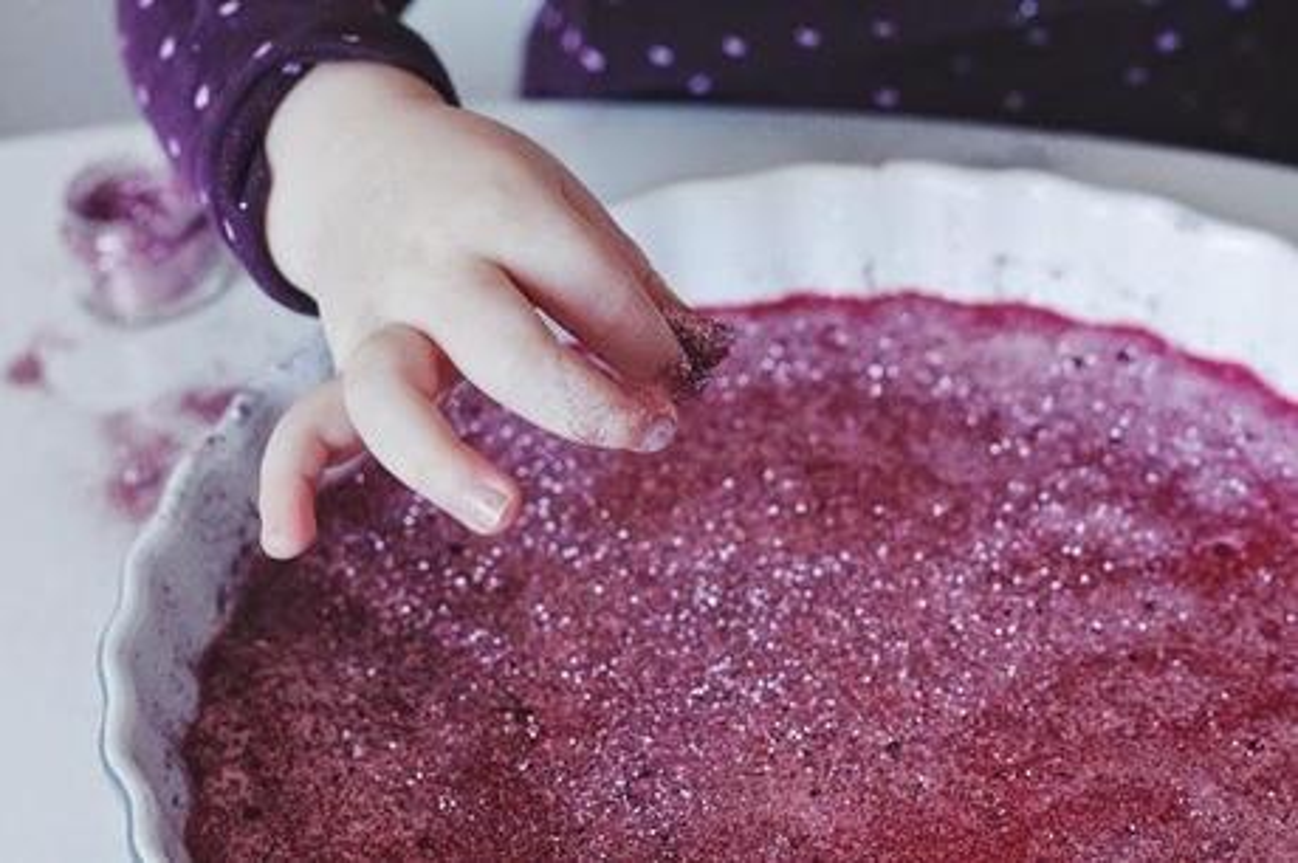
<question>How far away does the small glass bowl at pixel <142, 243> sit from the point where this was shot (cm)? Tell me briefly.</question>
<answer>Somewhere near 95.3 centimetres.</answer>
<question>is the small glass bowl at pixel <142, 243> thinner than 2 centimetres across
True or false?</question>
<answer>False</answer>
